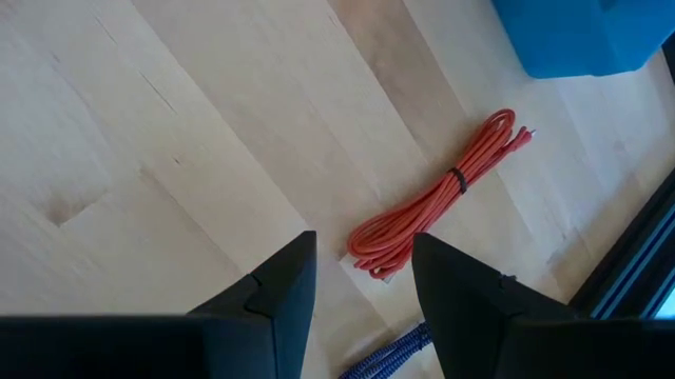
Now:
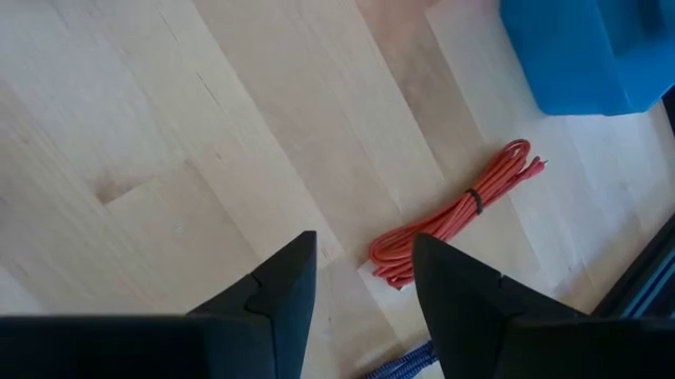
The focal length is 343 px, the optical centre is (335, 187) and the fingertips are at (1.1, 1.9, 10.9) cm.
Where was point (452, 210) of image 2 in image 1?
[435, 192]
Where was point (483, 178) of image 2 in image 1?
[466, 155]
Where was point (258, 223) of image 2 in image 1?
[227, 225]
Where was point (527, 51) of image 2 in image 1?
[510, 7]
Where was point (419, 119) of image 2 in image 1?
[392, 97]
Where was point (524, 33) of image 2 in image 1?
out of view
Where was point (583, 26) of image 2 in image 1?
out of view
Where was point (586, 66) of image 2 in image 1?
[573, 25]
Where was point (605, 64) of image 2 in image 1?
[595, 21]
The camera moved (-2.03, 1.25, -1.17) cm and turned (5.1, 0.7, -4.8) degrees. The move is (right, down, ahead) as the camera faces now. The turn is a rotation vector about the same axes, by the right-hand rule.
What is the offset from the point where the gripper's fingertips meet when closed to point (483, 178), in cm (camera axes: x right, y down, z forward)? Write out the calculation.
In image 1: (466, 155)
Lens distortion: small
With the camera's turn undone = (466, 155) rotated by (-5.1, -0.7, 4.8) degrees = (462, 196)
Disparity in x = 462 − 483 = -21 px
Pixels from centre = 462 − 335 = 127 px
Depth = (focal length × move right − pixels from centre × move ahead) ÷ disparity = (343 × (-2.03) − 127 × (-1.17)) ÷ (-21) = (-696.29 − (-148.59)) ÷ (-21) = -547.7 ÷ (-21) = 26.1 cm
Right of the camera = (x − centre x) × depth ÷ focal length = (483 − 335) × 26.1 ÷ 343 = 11.3 cm
Down from the camera = (y − centre y) × depth ÷ focal length = (178 − 187) × 26.1 ÷ 343 = -0.7 cm
Offset = (right, down, depth) − fingertips = (11.3, -0.7, 26.1) − (1.1, 1.9, 10.9) = (10.2, -2.6, 15.2) cm
Between the fingers? no
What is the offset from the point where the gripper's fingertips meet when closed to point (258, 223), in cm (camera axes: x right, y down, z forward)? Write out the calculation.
In image 1: (227, 225)
Lens distortion: small
With the camera's turn undone = (227, 225) rotated by (-5.1, -0.7, 4.8) degrees = (217, 247)
Disparity in x = 217 − 258 = -41 px
Pixels from centre = 217 − 335 = -118 px
Depth = (focal length × move right − pixels from centre × move ahead) ÷ disparity = (343 × (-2.03) − (-118) × (-1.17)) ÷ (-41) = (-696.29 − 138.06) ÷ (-41) = -834.35 ÷ (-41) = 20.4 cm
Right of the camera = (x − centre x) × depth ÷ focal length = (258 − 335) × 20.4 ÷ 343 = -4.6 cm
Down from the camera = (y − centre y) × depth ÷ focal length = (223 − 187) × 20.4 ÷ 343 = 2.1 cm
Offset = (right, down, depth) − fingertips = (-4.6, 2.1, 20.4) − (1.1, 1.9, 10.9) = (-5.7, 0.2, 9.5) cm
Between the fingers? no
